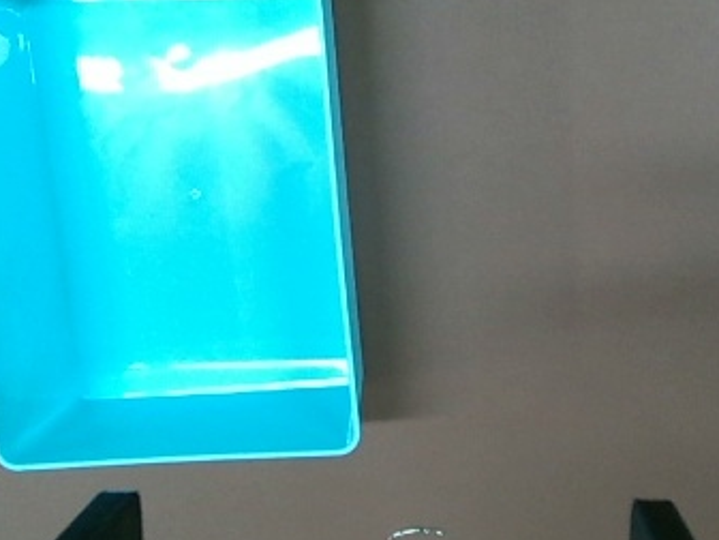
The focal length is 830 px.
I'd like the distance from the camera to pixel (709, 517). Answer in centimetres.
63.0 cm
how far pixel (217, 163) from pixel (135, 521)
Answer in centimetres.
47.3 cm
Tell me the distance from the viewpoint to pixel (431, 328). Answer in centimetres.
62.0 cm
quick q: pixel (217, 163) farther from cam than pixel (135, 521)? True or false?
True
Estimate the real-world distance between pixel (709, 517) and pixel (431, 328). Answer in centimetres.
26.5 cm
